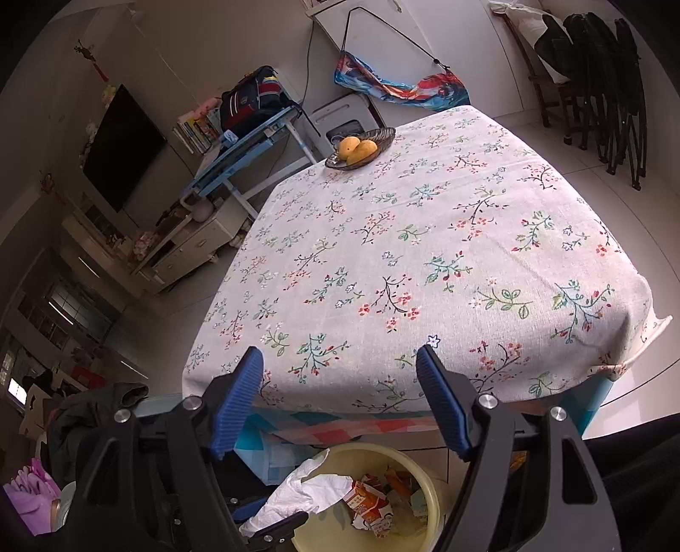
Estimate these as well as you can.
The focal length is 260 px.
Query: Which is farther out, the spot at (182, 209) or the flowered tablecloth located at (425, 237)? Use a full sentence.
Result: Between the spot at (182, 209) and the flowered tablecloth located at (425, 237), the greater distance from the camera belongs to the spot at (182, 209).
Query: Which is farther out, the spot at (525, 254) or the spot at (411, 181)? Use a full sentence.
Result: Between the spot at (525, 254) and the spot at (411, 181), the greater distance from the camera belongs to the spot at (411, 181).
Query: Which is farther out, the spot at (161, 256) or the spot at (545, 345)? Use a full sentence.
Result: Between the spot at (161, 256) and the spot at (545, 345), the greater distance from the camera belongs to the spot at (161, 256).
Query: Which is farther out, the spot at (204, 112) or the spot at (447, 421)? Use a full sentence.
Result: Between the spot at (204, 112) and the spot at (447, 421), the greater distance from the camera belongs to the spot at (204, 112).
